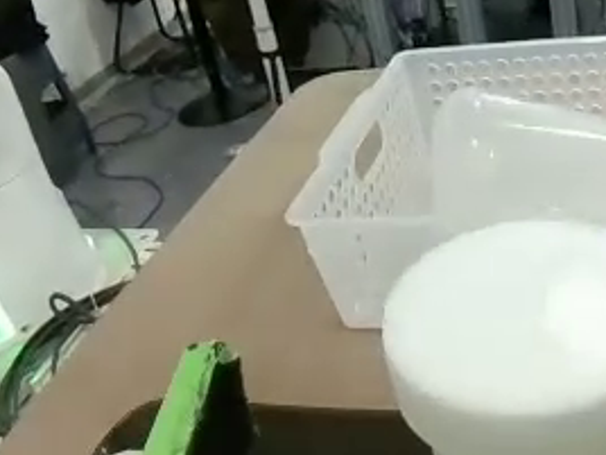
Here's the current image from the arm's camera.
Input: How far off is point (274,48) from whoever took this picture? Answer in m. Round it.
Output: Around 2.4 meters
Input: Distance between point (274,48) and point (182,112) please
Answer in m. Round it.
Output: Around 0.8 meters
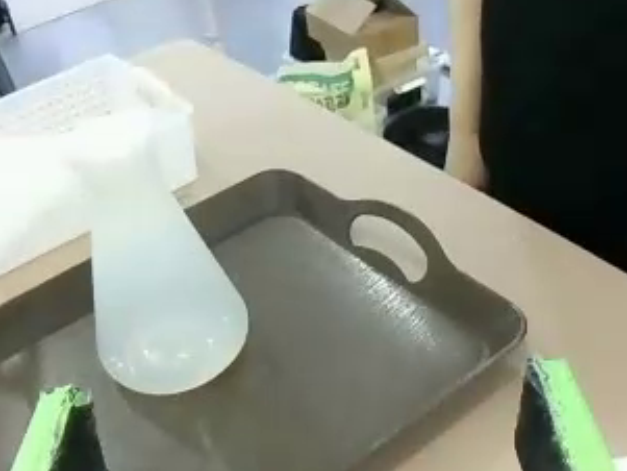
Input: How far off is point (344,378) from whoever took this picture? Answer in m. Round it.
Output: Around 0.5 meters
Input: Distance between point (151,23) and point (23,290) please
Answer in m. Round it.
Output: Around 3.5 meters
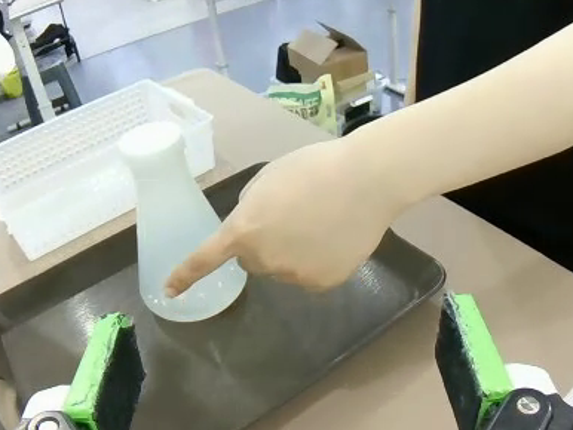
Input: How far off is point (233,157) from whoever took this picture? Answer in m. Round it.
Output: Around 0.7 meters
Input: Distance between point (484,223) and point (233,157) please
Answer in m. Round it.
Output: Around 0.3 meters
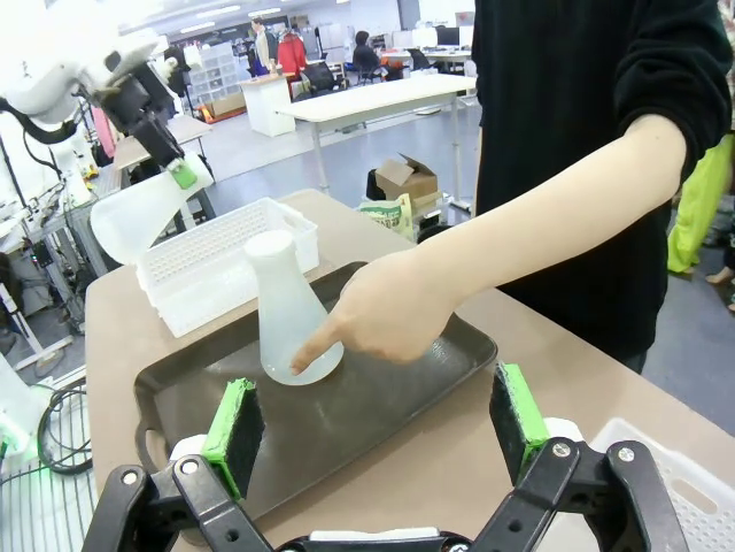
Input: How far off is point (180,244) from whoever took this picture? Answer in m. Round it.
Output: Around 0.7 meters
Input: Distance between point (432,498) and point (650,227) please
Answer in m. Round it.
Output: Around 0.4 meters
